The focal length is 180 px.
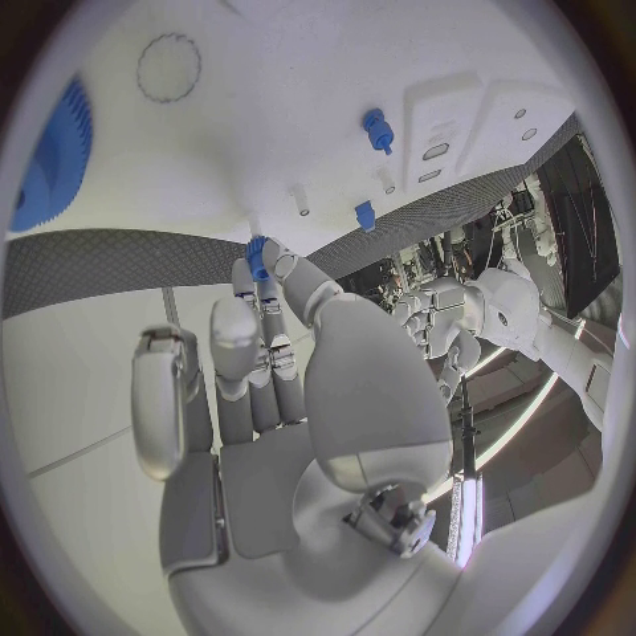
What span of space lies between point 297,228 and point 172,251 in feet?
0.432

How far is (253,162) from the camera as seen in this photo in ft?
0.289

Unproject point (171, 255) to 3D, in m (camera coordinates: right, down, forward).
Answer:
(-0.132, -0.048, 0.134)

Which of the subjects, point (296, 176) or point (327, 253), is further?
point (327, 253)

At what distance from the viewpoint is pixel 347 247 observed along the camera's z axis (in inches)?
13.44

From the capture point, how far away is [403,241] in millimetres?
456

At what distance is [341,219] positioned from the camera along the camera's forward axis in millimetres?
209

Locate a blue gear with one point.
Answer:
(53,159)

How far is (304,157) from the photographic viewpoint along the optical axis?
9.8 centimetres

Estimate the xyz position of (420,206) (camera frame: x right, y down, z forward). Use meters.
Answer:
(0.181, -0.150, 0.243)

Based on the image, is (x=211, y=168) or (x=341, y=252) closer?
(x=211, y=168)

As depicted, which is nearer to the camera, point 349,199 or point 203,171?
point 203,171

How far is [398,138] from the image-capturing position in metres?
0.095

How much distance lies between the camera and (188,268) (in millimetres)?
172

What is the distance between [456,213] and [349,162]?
0.404 meters

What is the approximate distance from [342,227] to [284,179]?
0.457 ft

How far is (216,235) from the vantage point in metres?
0.141

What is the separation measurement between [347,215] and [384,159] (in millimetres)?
87
